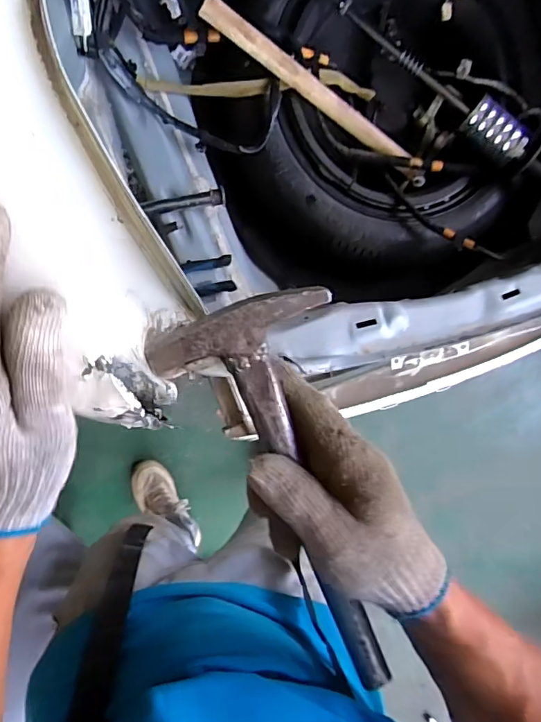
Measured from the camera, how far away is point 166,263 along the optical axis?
29.9cm

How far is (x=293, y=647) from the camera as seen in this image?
0.398 metres

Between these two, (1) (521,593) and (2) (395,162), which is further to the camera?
(1) (521,593)

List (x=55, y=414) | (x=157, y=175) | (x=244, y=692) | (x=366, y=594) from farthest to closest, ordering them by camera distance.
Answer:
1. (x=157, y=175)
2. (x=244, y=692)
3. (x=366, y=594)
4. (x=55, y=414)

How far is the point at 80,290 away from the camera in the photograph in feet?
0.929

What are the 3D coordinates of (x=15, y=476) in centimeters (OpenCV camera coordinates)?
(-13.3, 6.0, 23.8)

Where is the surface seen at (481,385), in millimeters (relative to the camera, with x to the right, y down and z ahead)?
(632, 83, 1515)

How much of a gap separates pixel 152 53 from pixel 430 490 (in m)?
1.442

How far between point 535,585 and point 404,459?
0.538m

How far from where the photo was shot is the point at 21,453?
234mm

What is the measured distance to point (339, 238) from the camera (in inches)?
33.09

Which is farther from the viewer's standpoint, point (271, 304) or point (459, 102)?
point (459, 102)

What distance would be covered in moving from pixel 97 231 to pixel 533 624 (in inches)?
71.47

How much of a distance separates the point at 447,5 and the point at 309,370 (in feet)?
2.452

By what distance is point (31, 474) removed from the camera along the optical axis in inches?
9.54

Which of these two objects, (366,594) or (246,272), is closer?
(366,594)

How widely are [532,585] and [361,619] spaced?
4.945ft

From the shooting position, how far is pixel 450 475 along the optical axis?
1611mm

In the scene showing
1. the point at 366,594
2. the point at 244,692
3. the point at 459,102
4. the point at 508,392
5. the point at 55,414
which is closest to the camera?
the point at 55,414

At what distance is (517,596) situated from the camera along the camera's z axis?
1.545 m

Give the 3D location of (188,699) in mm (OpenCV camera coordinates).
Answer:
(-54, 221, 294)

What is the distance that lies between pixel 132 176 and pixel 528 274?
1.969ft

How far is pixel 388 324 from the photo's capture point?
0.635 meters
